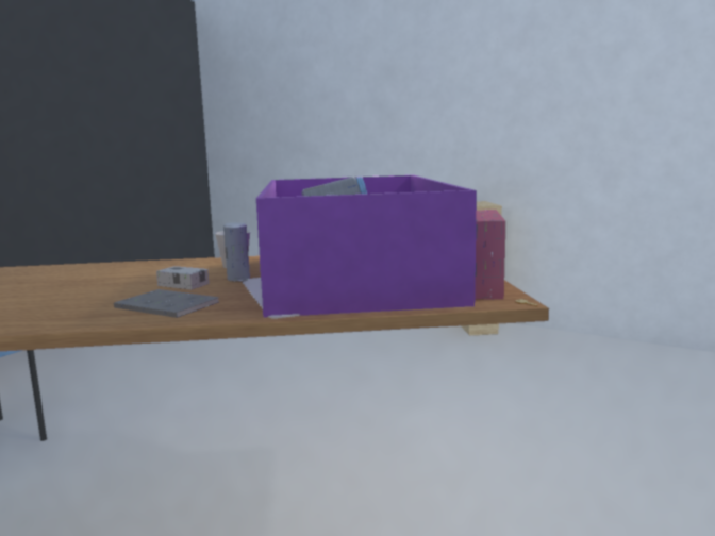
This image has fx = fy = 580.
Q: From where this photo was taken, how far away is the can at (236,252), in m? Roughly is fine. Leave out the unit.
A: 1.3
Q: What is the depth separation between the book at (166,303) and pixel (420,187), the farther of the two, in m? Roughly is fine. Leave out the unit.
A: 0.4
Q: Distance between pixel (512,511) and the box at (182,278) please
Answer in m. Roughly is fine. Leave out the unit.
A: 1.4
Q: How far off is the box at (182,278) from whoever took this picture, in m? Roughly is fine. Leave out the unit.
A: 1.3
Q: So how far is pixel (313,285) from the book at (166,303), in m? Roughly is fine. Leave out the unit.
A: 0.3
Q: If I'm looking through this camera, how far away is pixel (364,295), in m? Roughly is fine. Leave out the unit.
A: 1.1
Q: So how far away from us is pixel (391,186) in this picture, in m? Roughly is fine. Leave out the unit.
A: 1.6
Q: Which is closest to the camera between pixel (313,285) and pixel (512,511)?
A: pixel (313,285)
